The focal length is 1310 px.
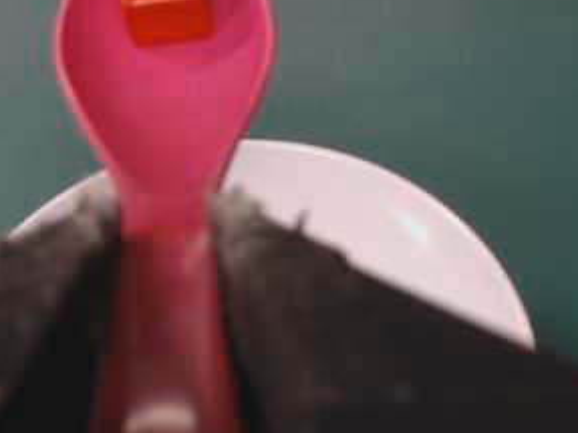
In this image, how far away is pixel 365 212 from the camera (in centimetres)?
37.5

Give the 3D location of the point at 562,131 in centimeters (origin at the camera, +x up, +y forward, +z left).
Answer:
(3.0, 46.9, -9.6)

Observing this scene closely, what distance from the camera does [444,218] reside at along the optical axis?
35.4 centimetres

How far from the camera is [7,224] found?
0.45 m

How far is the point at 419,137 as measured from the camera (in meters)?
0.47

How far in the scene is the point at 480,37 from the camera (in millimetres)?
502

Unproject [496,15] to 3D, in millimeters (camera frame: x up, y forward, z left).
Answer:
(78, 510, -79)

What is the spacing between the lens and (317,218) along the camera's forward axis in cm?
38.6

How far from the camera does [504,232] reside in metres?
0.44

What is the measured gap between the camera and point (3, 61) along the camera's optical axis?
50.7 cm

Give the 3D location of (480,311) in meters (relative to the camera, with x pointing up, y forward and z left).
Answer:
(-0.025, 0.351, -0.050)

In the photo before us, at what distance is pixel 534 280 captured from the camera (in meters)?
0.43

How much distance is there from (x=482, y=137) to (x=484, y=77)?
0.100 ft
